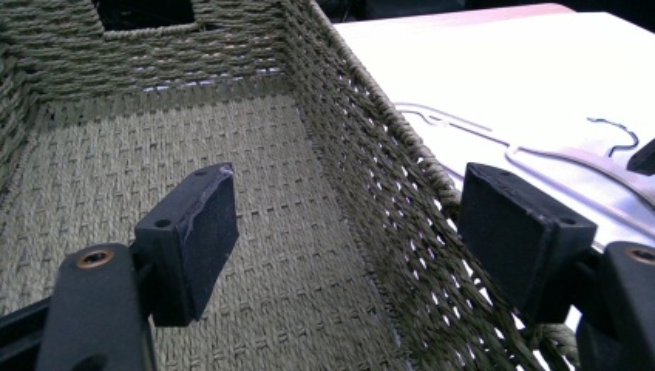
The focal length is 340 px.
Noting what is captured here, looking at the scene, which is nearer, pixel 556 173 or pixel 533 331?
pixel 533 331

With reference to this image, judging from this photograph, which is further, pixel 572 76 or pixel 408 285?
pixel 572 76

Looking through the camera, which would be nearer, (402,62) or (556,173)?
(556,173)

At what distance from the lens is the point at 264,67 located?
14.43 inches

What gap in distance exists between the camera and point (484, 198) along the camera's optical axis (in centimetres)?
9.5

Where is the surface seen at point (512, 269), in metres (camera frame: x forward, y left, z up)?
(0.085, -0.048, -0.022)

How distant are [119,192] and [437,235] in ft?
0.79

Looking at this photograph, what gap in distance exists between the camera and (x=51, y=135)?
0.30 meters

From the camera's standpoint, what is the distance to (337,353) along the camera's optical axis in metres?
0.20

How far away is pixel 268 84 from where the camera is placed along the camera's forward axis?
0.37 metres

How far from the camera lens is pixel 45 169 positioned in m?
0.27

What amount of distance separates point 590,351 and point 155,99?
0.38 meters

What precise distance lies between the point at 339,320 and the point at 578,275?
0.16 m

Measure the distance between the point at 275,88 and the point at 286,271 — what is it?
21.5 centimetres

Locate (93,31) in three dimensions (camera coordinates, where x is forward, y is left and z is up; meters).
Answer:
(0.293, 0.206, 0.136)

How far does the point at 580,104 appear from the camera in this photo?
0.40 metres

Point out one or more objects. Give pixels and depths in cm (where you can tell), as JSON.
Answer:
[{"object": "basket wall", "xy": [371, 178], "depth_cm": 20.2}, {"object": "hanger", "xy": [556, 153]}]

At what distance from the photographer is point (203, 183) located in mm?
93
